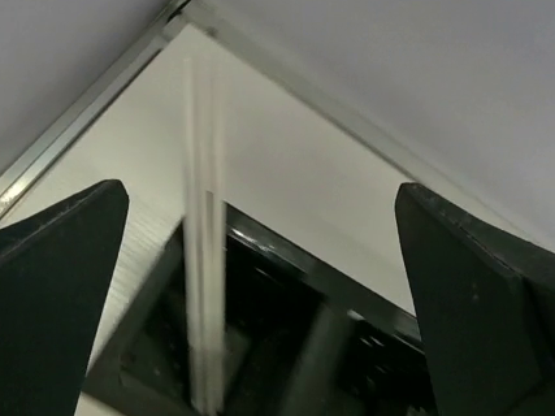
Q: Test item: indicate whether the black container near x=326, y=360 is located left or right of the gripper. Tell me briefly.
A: From the hand's current position, the black container near x=326, y=360 is to the right.
